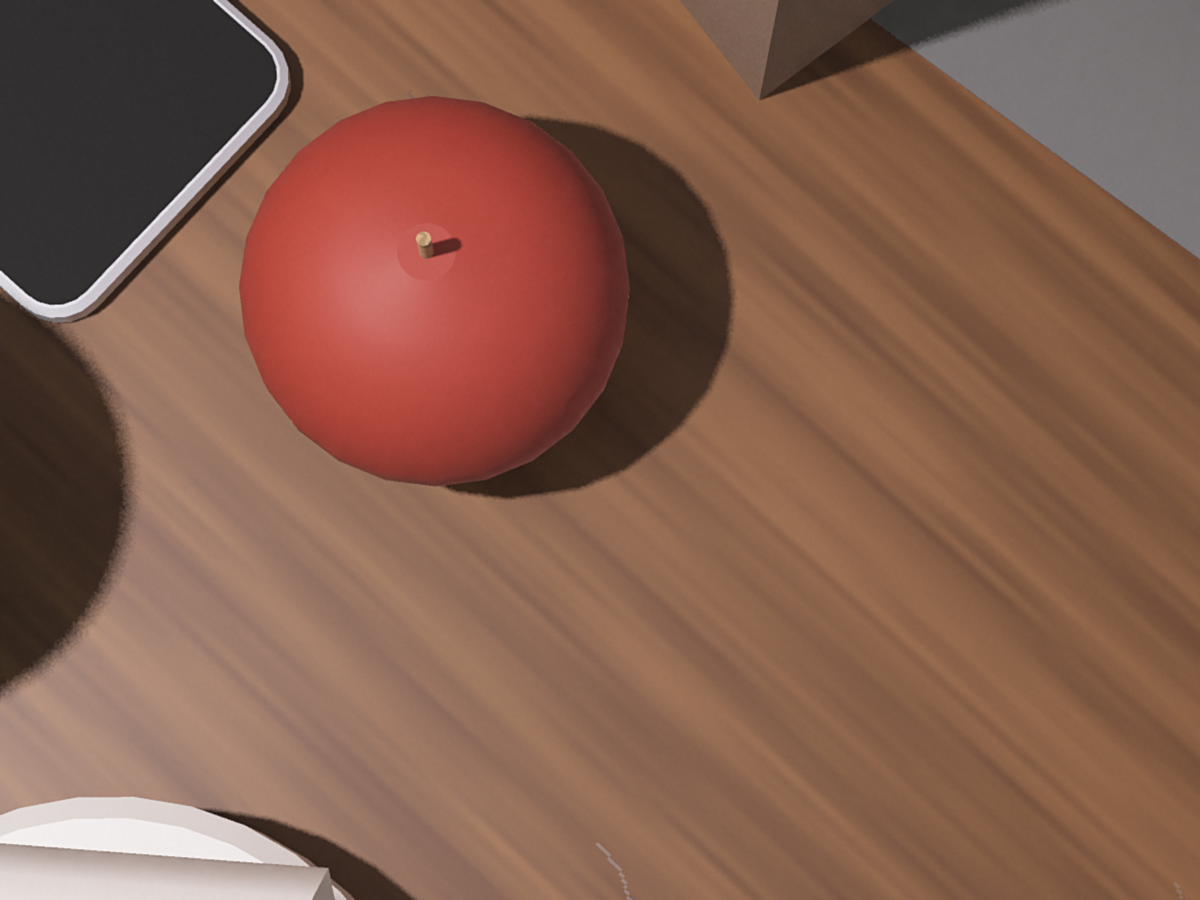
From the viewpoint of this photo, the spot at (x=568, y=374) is 57.4 cm away.
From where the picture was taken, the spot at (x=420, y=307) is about 56.1 cm away.
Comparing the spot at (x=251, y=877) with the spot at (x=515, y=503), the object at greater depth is the spot at (x=515, y=503).
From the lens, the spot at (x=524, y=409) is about 57.2 cm away.
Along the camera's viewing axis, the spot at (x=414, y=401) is 56.6 cm out.
